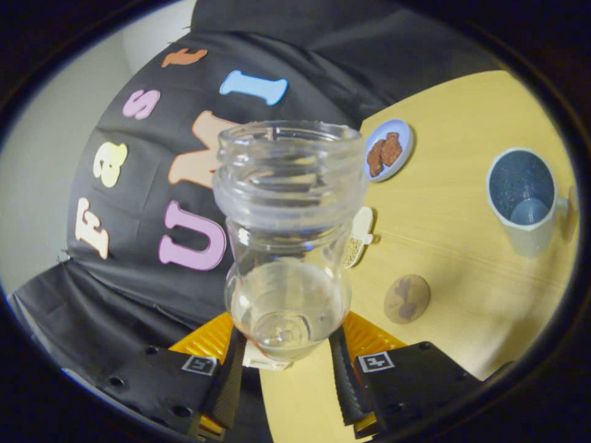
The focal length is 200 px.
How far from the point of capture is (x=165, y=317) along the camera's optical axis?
73.2cm

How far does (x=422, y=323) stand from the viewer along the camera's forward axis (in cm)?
20.1

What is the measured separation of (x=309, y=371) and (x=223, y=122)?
0.98 m

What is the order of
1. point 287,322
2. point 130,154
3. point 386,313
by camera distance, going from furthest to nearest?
point 130,154, point 386,313, point 287,322

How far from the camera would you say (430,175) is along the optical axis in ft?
1.00

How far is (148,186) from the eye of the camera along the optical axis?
0.68m

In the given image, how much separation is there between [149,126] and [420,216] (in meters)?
1.06

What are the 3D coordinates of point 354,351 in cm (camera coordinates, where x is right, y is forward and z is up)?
(3.1, 8.0, -7.6)

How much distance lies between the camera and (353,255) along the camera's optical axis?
0.40 m

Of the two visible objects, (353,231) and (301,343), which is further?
(353,231)

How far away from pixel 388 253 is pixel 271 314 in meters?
0.30

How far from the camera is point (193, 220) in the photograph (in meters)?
0.72

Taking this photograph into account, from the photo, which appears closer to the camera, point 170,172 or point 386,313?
point 386,313

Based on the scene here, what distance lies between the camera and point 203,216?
28.66 inches

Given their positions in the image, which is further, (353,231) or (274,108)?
(274,108)

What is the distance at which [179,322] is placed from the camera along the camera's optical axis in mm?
746

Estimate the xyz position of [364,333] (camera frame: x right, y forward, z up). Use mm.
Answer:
(41, 96, -74)

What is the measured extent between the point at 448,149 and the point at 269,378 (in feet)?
2.77

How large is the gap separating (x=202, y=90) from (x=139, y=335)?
1325 mm

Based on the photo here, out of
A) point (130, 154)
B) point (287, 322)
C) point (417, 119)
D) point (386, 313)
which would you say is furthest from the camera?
point (130, 154)

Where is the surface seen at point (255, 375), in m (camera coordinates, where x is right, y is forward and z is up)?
(-0.179, 0.654, -0.811)

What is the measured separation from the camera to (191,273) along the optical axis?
29.79 inches

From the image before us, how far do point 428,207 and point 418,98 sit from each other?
0.41m
